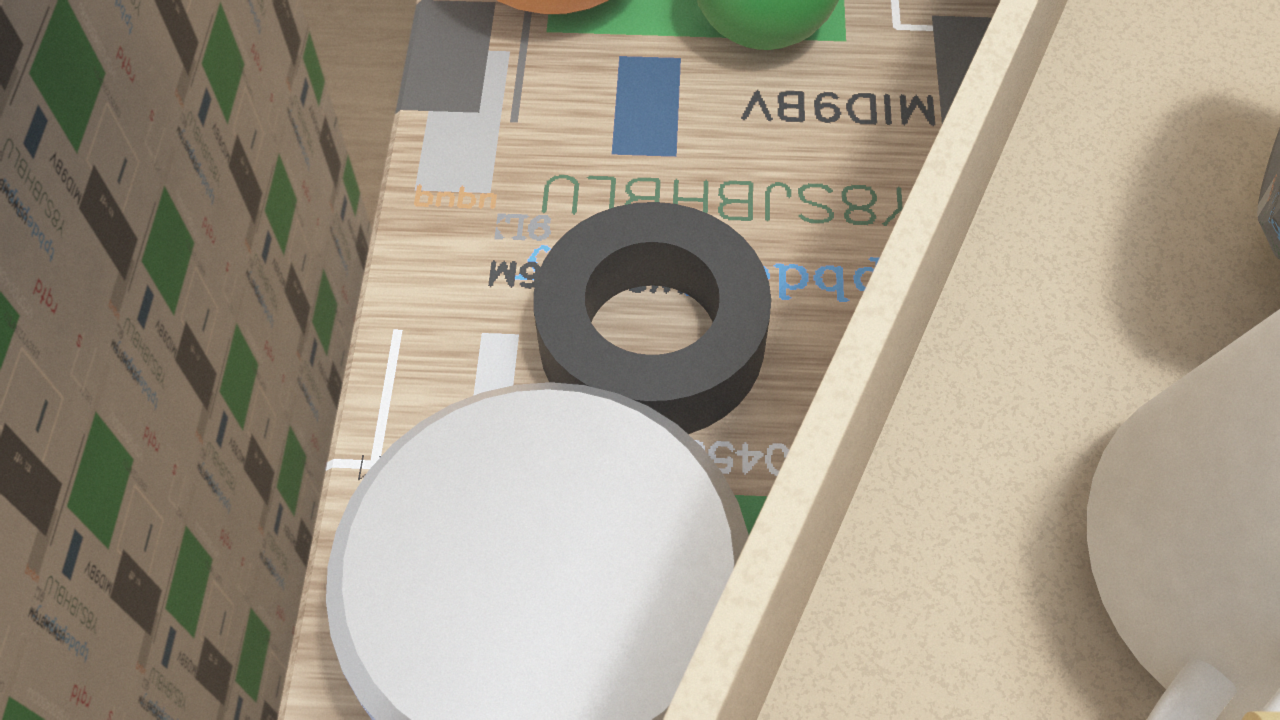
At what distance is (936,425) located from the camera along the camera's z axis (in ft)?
0.986

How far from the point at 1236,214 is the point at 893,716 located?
16.6 cm

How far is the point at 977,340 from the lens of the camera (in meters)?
0.312

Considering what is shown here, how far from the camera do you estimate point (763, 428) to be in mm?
304

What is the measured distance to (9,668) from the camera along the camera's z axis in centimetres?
65.4

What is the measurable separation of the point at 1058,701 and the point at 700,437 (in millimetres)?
98

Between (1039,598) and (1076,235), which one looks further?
(1076,235)

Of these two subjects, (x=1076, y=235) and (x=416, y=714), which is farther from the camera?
(x=1076, y=235)

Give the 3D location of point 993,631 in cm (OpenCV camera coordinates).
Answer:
(7.7, 5.9, 27.5)

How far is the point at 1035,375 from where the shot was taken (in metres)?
0.307

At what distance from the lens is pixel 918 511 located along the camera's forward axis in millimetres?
289

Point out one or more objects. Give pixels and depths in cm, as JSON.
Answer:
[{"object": "can", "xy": [531, 561], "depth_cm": 25.0}]

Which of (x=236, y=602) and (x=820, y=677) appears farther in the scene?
(x=236, y=602)

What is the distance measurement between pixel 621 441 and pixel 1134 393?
13.0 centimetres

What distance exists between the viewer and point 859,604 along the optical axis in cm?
27.8

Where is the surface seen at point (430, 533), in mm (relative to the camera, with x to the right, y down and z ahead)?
(-42, 35, 253)

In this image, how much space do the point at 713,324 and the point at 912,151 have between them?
9.1cm

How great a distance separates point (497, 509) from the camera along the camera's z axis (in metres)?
0.255
